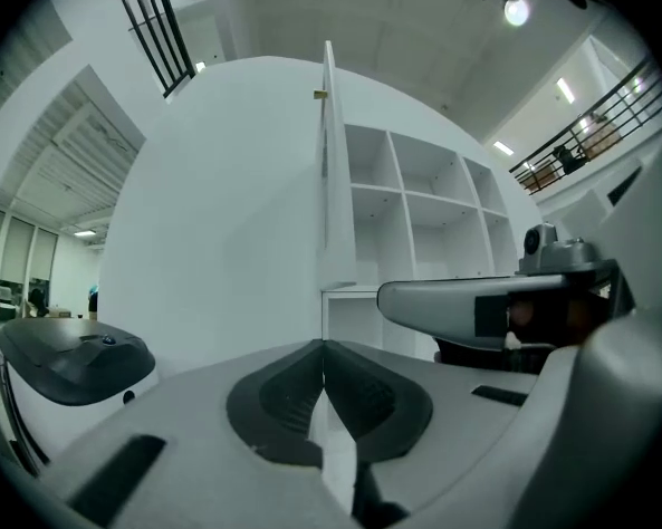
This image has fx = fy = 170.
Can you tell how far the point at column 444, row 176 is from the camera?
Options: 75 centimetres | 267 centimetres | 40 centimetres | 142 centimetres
75 centimetres
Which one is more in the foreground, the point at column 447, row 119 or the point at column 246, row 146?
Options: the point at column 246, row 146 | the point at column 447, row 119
the point at column 246, row 146
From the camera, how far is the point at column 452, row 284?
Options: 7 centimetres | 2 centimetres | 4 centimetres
7 centimetres
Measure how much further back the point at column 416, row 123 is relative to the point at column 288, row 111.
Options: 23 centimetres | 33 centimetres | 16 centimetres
16 centimetres
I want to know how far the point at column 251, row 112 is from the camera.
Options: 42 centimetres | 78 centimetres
78 centimetres
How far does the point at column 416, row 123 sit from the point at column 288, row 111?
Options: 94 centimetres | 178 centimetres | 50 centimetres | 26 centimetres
94 centimetres
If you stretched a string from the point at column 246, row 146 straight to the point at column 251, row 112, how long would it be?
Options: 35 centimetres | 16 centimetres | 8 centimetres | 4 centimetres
35 centimetres
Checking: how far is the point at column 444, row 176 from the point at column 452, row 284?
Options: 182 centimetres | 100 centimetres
100 centimetres
